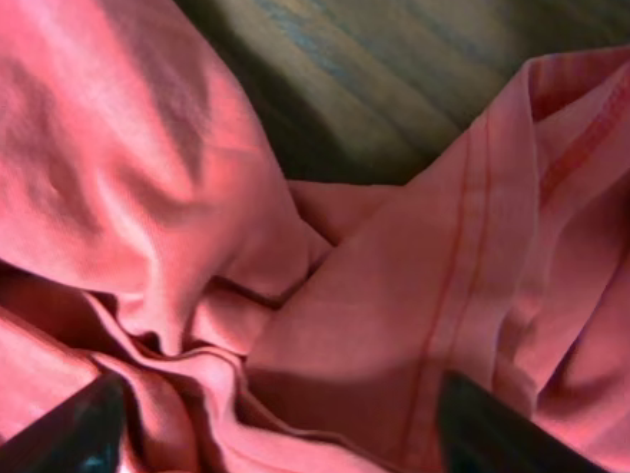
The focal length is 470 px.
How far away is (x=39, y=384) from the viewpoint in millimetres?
117

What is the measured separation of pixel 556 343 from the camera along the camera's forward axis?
0.508 ft

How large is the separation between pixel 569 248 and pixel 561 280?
0.01 metres

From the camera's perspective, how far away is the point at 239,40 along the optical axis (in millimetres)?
156

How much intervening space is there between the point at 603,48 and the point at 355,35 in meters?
0.08

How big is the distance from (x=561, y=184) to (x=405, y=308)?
0.216 ft

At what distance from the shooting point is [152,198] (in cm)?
11.6

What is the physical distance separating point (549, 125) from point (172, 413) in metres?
0.14

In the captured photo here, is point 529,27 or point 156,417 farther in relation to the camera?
point 529,27

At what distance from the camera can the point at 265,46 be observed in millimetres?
157

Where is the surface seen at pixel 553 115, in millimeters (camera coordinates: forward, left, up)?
(154, -75, 39)

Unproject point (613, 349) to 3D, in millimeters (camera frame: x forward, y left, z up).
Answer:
(154, -94, -36)

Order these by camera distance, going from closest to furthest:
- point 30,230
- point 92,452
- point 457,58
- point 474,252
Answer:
point 92,452 < point 30,230 < point 474,252 < point 457,58

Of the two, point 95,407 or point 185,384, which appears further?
point 185,384

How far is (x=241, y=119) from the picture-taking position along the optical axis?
12.8cm

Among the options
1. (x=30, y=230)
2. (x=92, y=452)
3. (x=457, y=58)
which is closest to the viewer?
(x=92, y=452)

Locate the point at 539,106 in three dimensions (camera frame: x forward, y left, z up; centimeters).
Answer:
(16.0, -7.4, 4.3)

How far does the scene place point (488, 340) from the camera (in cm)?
12.4

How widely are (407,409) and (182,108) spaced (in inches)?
3.82

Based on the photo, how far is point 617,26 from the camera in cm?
16.4

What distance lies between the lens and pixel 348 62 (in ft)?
0.52

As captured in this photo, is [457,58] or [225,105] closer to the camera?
[225,105]
